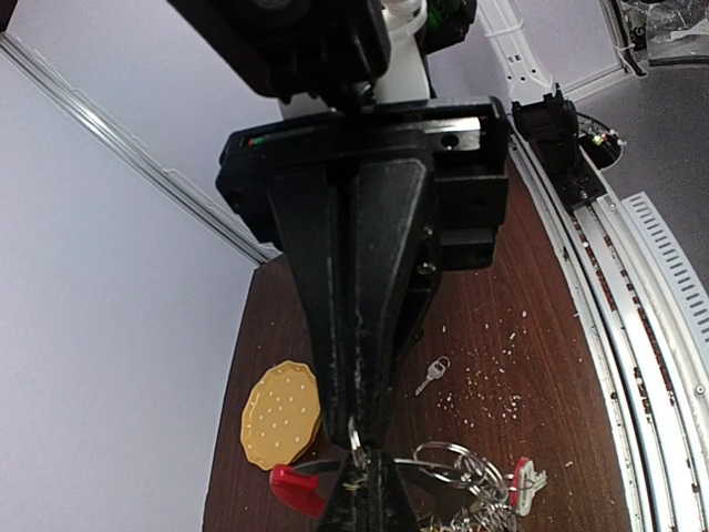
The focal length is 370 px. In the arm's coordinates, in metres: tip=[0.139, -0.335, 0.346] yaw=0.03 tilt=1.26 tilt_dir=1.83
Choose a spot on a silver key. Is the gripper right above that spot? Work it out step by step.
Silver key: at (441, 365)
Where the gripper would land: (566, 511)
Offset right in the image ~ -0.119 m
Offset up in the image ~ 0.218 m
Image right, in the arm's axes = (cos(yaw), sin(yaw)) = (cos(0.03), sin(0.03)) = (1.000, 0.030)
Image up, in the arm's axes = (-sin(yaw), cos(yaw)) = (-0.030, 1.000)
Move = offset right * image right + offset up * image up = -0.119 * (1.000, 0.030) + 0.218 * (-0.030, 1.000) = (-0.126, 0.214) m
Target = tip + move = (0.139, -0.335) + (-0.126, 0.214) = (0.013, -0.121) m
Length of the move = sqrt((-0.126)**2 + 0.214**2) = 0.248 m
Lined up (within 0.02 m)? 0.248 >= 0.02, so no
